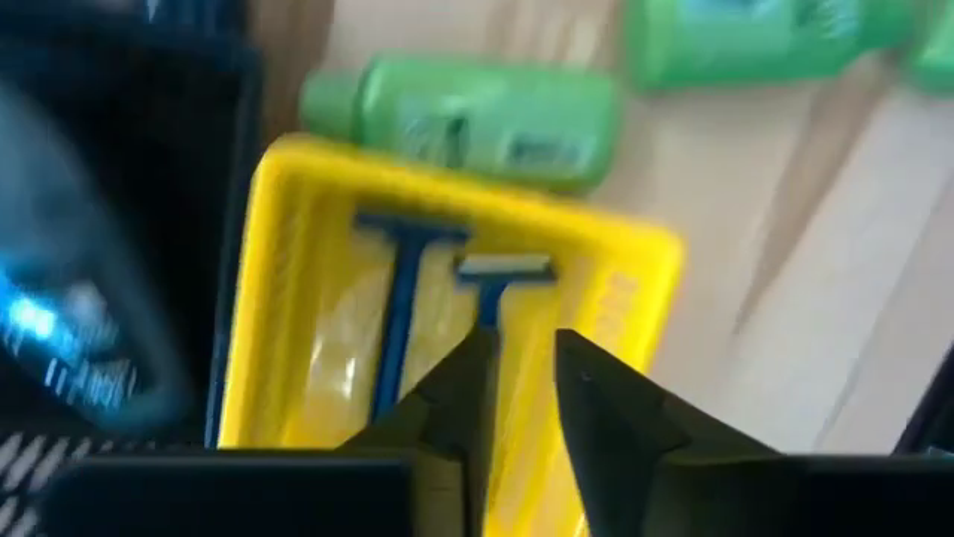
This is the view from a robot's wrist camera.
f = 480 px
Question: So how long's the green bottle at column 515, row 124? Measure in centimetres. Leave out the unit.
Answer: 9.9

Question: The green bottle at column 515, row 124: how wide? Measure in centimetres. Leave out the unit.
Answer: 3.3

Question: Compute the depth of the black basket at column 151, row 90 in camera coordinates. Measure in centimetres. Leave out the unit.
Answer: 11.7

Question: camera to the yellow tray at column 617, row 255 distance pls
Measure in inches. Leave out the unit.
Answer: 6.0

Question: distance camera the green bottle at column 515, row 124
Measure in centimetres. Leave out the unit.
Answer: 15.0

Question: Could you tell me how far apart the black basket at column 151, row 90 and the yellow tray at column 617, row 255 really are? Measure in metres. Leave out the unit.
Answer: 0.135

